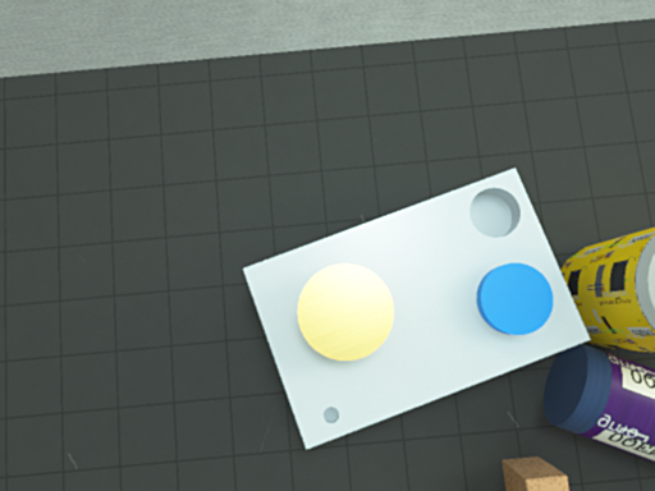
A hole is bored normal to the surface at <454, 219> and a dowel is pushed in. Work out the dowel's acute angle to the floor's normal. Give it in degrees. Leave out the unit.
0
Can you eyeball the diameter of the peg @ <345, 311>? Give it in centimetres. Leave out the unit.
5.3
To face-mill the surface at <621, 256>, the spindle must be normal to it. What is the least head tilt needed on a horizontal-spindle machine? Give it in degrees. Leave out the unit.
0
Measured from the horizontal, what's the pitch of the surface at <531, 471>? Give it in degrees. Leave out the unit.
90
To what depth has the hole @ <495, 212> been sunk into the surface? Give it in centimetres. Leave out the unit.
1.6
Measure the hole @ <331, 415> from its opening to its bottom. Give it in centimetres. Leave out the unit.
0.7
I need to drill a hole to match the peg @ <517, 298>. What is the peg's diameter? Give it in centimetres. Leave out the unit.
4.1
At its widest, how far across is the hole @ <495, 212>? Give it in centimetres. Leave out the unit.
3.1
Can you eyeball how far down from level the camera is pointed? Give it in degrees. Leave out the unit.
82
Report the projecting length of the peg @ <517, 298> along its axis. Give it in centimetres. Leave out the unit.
1.0
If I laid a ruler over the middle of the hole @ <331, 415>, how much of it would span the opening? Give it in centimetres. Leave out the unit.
0.9
